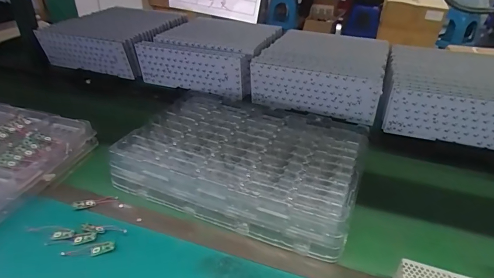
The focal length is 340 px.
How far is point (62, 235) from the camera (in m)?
0.546
